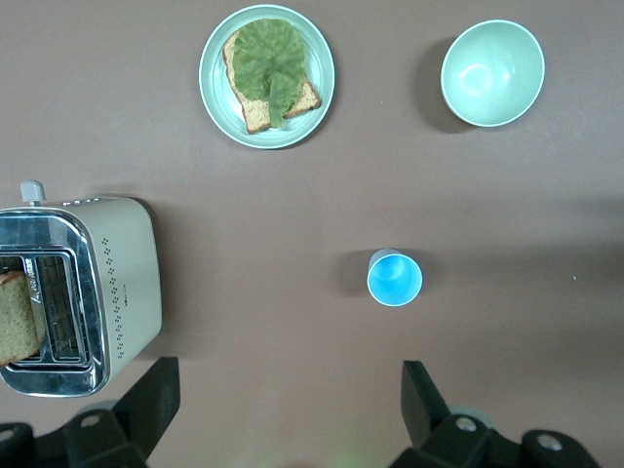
1. the surface at (5, 214) or the surface at (450, 322) nearer to camera
Of the surface at (5, 214) and the surface at (450, 322), nearest the camera position is the surface at (5, 214).
2. checking depth order, the surface at (353, 316) or the surface at (427, 404) nearer the camera?
For the surface at (353, 316) versus the surface at (427, 404), closer to the camera is the surface at (427, 404).
3. How far back from the lens is the surface at (386, 272)? Round it.
Judging by eye, the surface at (386, 272) is 24 in from the camera.
4. distance from camera to the surface at (460, 277)? Round it.
Measured from the camera, the surface at (460, 277) is 24 in away.
